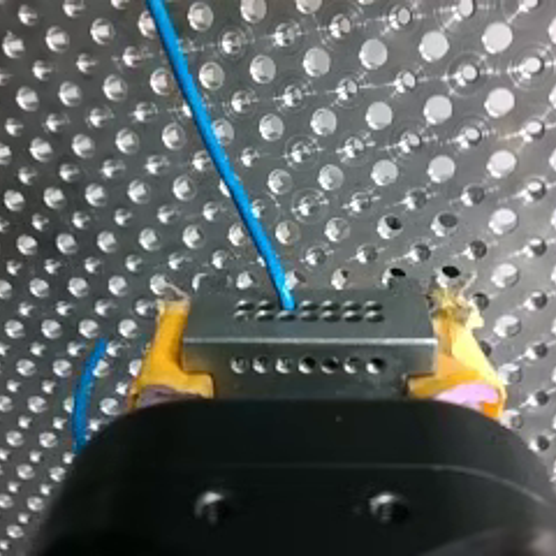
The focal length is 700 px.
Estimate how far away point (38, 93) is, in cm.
29.5
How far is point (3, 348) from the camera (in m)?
0.356
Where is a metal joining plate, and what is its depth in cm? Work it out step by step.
Location: (339, 348)
Edge pixels: (184, 340), (434, 340)
Size in the image = 434 - 184 = 250 px
Real size ≈ 4.4 cm
Distance from the camera = focal length * real size / size in the image = 700 * 4.4 / 250 = 12.3 cm
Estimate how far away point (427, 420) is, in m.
0.088
